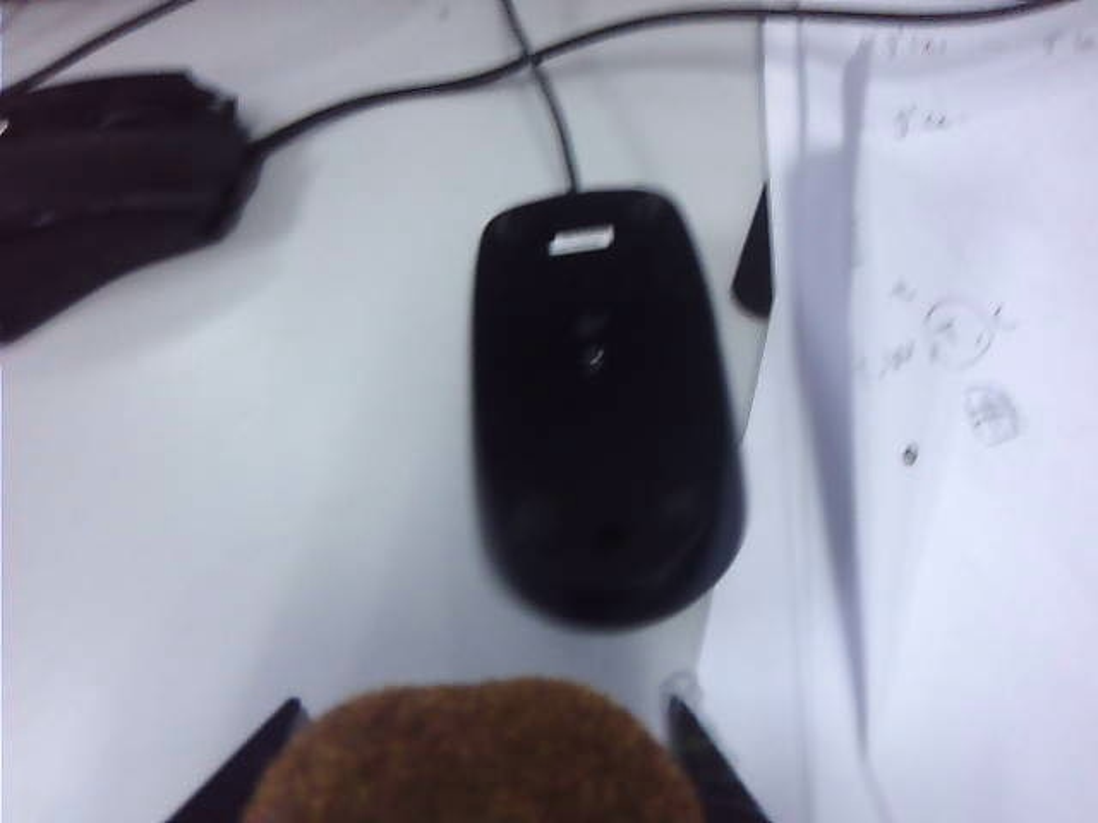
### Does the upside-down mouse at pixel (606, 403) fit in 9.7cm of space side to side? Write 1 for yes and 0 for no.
1

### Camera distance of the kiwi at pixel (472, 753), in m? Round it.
About 0.07m.

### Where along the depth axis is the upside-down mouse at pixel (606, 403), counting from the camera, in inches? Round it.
Roughly 6in from the viewpoint.

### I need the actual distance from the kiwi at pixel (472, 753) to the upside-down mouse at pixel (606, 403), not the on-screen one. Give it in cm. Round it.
It comes to 9cm.

